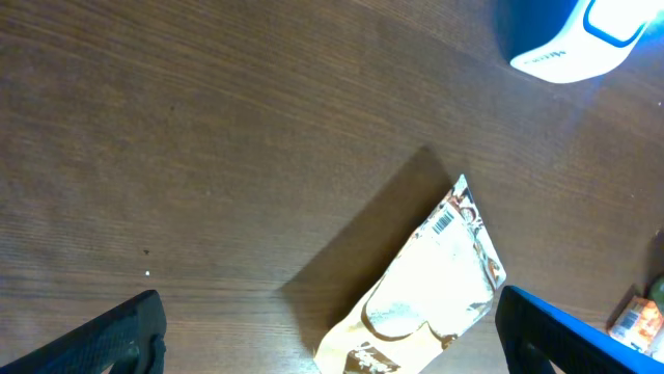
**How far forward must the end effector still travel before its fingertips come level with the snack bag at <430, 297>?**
The snack bag at <430, 297> is 17.2 centimetres ahead.

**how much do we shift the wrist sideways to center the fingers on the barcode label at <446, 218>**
Close to 10.8 centimetres right.

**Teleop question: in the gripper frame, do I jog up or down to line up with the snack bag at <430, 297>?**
It's down.

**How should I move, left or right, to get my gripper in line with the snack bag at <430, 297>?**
My answer: right.

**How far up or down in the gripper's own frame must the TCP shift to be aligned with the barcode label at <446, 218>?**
The gripper should go 9.6 centimetres down.

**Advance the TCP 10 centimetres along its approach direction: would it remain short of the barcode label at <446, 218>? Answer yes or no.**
Yes.

